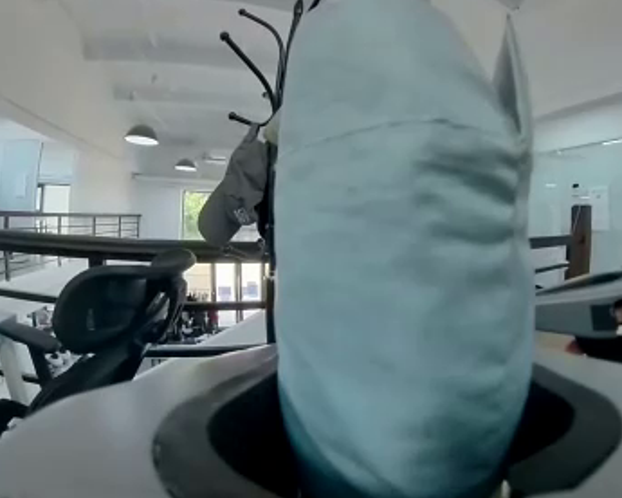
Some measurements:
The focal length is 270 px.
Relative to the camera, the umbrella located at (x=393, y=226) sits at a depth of 2.2 in.
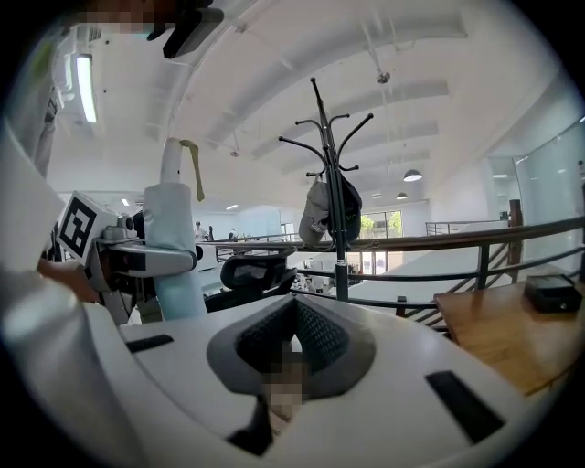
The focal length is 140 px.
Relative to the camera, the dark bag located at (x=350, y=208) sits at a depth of 22.6 in.
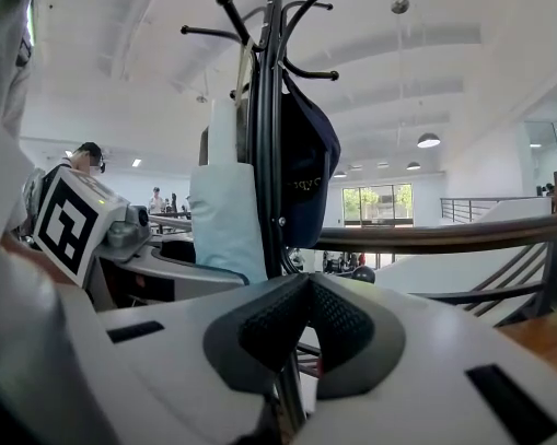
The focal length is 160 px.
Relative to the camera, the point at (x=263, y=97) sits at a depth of 8.1 in.
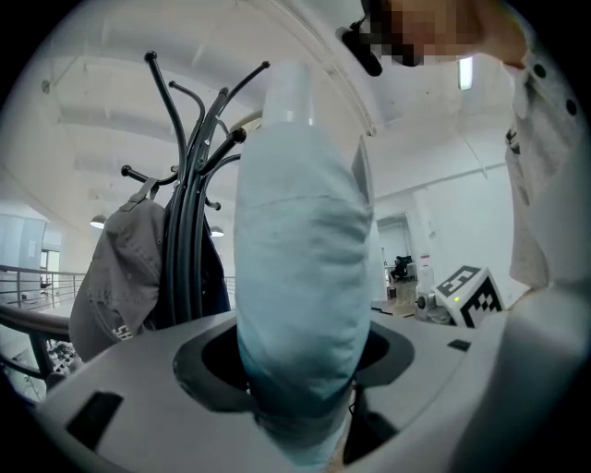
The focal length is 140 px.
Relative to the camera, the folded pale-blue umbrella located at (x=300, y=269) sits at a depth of 2.4 in.
